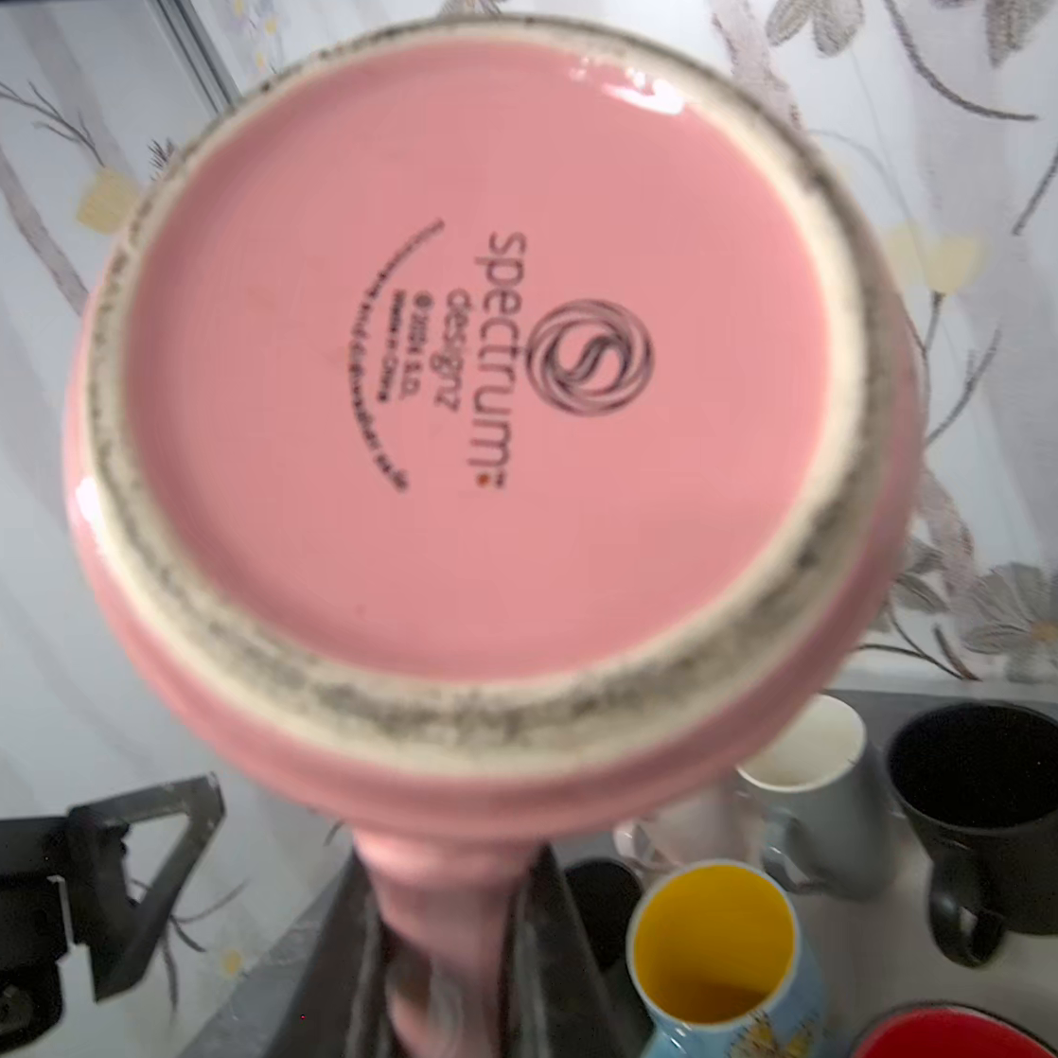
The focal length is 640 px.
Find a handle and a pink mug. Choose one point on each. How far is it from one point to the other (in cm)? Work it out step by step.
Handle: at (961, 896), depth ~ 30.6 cm
Pink mug: at (494, 447), depth ~ 6.7 cm
Difference in the image plane ~ 30.2 cm
Depth difference = 30.6 - 6.7 = 23.9 cm
Distance = sqrt(difference in the image plane**2 + depth difference**2) = sqrt(30.2**2 + 23.9**2) = 38.5 cm
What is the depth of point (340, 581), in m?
0.063
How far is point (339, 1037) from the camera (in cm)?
6.4
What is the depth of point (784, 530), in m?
0.062
